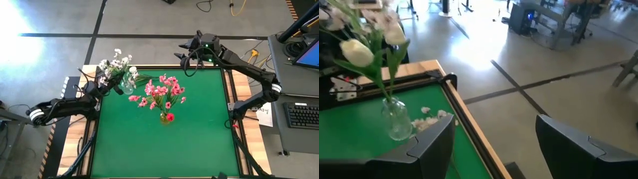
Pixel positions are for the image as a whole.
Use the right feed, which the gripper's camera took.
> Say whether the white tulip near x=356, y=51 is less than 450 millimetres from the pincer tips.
yes
